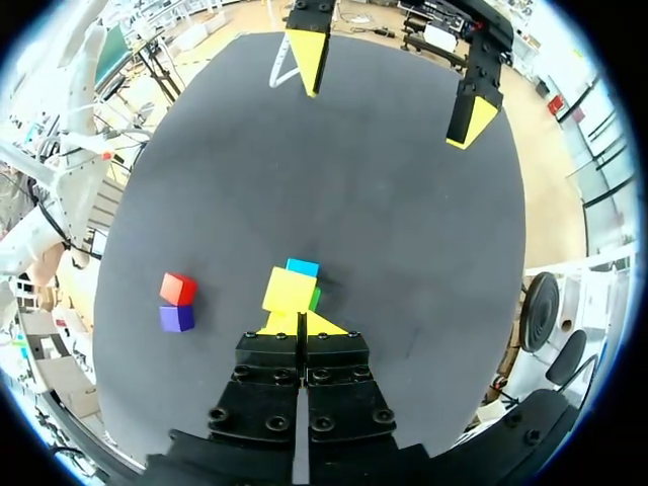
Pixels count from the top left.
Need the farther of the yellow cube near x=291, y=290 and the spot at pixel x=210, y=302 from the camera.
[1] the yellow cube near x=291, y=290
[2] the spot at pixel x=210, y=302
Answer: 2
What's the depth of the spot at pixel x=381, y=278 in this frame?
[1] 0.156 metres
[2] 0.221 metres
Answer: 2
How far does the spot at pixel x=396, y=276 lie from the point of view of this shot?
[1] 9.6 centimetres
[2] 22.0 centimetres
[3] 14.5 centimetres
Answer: 2
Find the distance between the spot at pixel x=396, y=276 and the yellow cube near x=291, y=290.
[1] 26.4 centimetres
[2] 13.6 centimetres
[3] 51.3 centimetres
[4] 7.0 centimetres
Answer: 2
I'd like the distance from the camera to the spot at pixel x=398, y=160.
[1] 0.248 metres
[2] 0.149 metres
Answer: 1
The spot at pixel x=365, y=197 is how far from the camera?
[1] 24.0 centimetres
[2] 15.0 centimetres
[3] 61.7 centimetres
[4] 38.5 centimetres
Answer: 1
